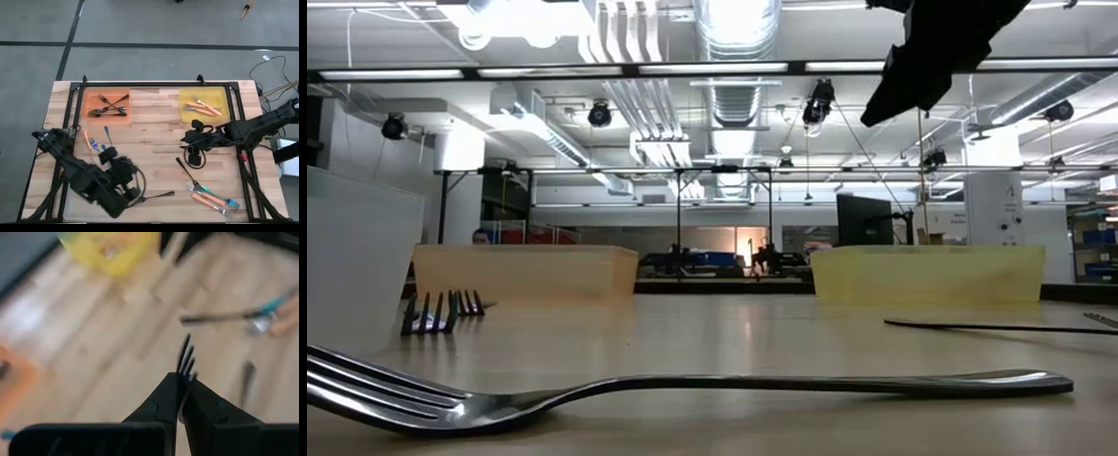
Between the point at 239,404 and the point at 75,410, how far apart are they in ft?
1.022

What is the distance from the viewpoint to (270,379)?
0.372 m

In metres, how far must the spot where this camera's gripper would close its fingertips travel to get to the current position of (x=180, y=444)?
0.288

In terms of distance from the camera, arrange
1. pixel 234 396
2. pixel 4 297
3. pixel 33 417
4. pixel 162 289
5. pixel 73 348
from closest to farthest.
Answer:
pixel 234 396
pixel 33 417
pixel 73 348
pixel 162 289
pixel 4 297

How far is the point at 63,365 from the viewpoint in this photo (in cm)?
44.2

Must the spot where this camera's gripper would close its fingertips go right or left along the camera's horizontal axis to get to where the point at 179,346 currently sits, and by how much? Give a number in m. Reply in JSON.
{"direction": "right", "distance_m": 0.047}

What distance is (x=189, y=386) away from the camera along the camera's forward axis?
0.287 feet

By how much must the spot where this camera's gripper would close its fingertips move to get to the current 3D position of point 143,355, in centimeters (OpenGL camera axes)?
(-2.8, -0.4, -31.9)

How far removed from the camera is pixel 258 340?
40.8 cm

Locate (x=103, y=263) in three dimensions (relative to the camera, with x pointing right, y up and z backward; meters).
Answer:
(-0.112, 0.198, -0.503)

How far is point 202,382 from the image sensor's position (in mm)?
388

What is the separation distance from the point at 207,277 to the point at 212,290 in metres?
0.044

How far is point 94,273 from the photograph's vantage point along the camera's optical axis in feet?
1.780

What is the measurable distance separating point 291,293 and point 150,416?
0.523m

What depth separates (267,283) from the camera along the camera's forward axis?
46.5 cm

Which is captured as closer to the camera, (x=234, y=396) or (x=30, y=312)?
(x=234, y=396)

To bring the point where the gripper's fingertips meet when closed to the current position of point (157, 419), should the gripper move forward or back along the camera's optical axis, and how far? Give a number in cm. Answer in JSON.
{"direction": "back", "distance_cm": 5.0}

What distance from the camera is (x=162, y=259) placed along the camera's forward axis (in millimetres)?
533

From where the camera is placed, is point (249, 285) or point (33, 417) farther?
point (249, 285)

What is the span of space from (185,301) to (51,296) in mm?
340

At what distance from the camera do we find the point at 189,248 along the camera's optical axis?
28.5 cm

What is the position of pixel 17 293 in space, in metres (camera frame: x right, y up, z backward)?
(-0.346, 0.133, -0.546)

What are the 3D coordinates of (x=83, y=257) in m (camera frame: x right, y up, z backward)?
(-0.168, 0.224, -0.529)

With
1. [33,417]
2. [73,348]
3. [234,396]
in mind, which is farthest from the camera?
[73,348]

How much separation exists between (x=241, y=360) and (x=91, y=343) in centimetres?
32.0

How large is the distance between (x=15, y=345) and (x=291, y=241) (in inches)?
28.17

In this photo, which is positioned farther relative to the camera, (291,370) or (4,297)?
(4,297)
